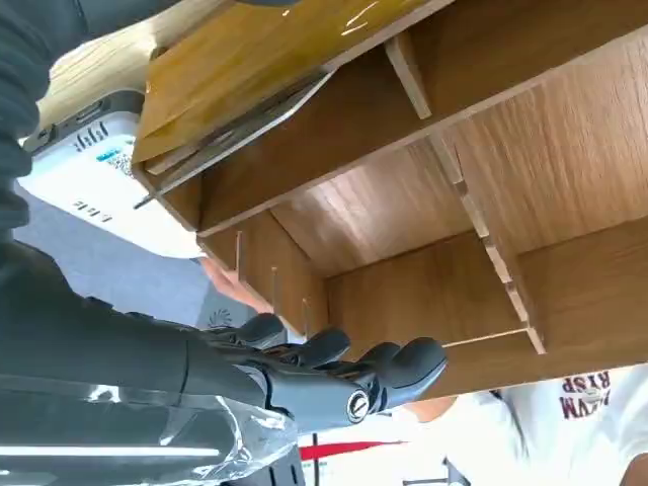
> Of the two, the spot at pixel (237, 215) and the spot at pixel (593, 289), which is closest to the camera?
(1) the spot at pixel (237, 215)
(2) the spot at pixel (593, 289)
(1) the spot at pixel (237, 215)
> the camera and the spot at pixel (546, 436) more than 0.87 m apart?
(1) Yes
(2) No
(2) No
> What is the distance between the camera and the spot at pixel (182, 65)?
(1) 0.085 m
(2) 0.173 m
(2) 0.173 m
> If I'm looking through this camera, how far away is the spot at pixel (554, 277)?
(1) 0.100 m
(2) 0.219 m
(2) 0.219 m
